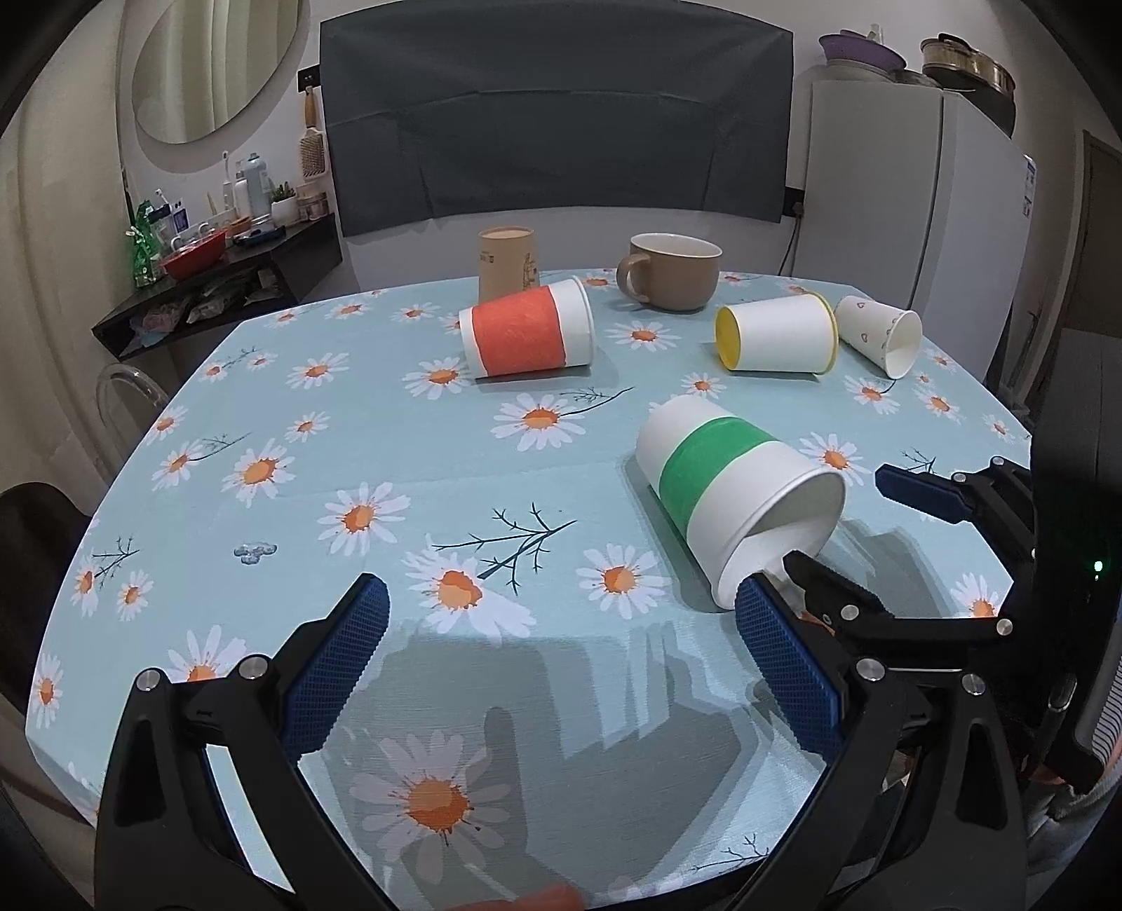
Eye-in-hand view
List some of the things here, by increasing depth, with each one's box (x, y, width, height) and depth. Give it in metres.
- white yellow paper cup: [636, 396, 209, 214]; 0.149 m
- white red paper cup: [459, 278, 136, 100]; 0.287 m
- white yellow paper cup: [715, 292, 123, 82]; 0.297 m
- white yellow paper cup: [835, 296, 88, 84]; 0.310 m
- brown paper cup: [478, 226, 61, 77]; 0.363 m
- brown ceramic mug: [616, 233, 106, 79]; 0.387 m
- hair brush: [299, 85, 27, 97]; 0.699 m

